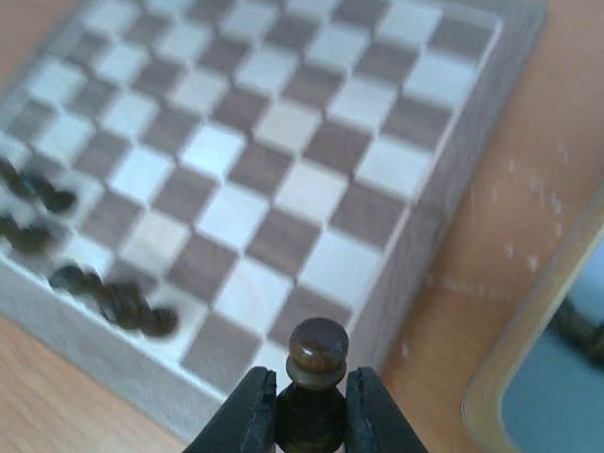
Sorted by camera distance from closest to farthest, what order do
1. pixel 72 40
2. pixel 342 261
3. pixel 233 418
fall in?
1. pixel 233 418
2. pixel 342 261
3. pixel 72 40

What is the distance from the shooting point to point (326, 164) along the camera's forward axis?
0.223 metres

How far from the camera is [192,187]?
231mm

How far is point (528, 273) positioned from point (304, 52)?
0.563 ft

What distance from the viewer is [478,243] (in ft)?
0.723

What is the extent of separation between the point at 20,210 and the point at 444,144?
0.234 metres

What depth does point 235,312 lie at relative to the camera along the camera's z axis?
0.663 feet

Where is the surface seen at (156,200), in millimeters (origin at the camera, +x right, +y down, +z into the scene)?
(-78, -14, 232)

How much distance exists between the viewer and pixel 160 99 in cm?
25.7

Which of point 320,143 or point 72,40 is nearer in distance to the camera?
point 320,143

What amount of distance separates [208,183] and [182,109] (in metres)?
0.053

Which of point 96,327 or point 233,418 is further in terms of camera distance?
point 96,327

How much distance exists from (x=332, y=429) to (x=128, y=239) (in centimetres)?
17.4

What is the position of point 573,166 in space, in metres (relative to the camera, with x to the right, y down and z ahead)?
(0.145, -0.032, 0.227)

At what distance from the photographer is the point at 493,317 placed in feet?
0.676

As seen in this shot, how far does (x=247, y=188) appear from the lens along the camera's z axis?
225mm

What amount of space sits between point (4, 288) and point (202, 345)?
0.383ft

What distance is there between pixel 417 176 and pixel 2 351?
246mm

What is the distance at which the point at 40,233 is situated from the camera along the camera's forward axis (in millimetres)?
232

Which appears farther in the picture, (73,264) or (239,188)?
(239,188)

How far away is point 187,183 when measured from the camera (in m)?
0.232

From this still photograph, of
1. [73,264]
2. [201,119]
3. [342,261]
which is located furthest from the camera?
[201,119]

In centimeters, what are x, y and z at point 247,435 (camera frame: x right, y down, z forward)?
(-0.8, 3.0, 6.1)
